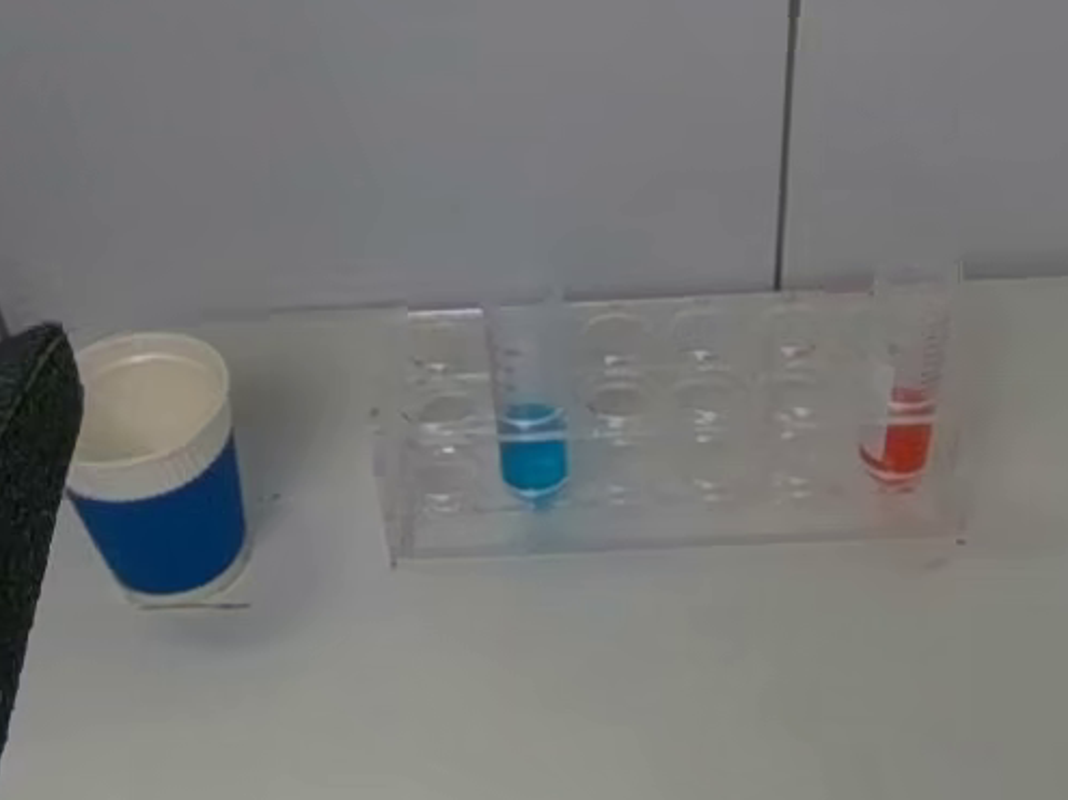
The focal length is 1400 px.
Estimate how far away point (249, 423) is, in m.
0.660
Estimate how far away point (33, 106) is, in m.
0.656
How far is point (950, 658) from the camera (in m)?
0.529
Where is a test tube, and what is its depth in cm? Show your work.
Location: (521, 320)
Opposite edges: (523, 303), (543, 500)
Size in the image = √((543 − 523)² + (500 − 303)²) = 198 px
Actual size ≈ 8.4 cm
Depth = focal length × actual size ÷ size in the image = 1400 × 8.4 ÷ 198 = 59.4 cm
